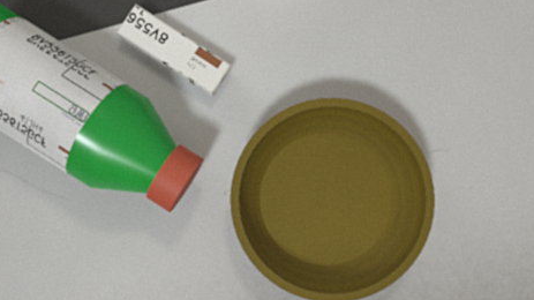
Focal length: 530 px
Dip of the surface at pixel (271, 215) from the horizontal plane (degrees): 0 degrees
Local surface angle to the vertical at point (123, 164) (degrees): 58 degrees
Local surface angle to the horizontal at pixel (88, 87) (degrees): 34 degrees
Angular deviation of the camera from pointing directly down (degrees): 6 degrees
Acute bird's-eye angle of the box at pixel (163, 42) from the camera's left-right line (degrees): 33 degrees
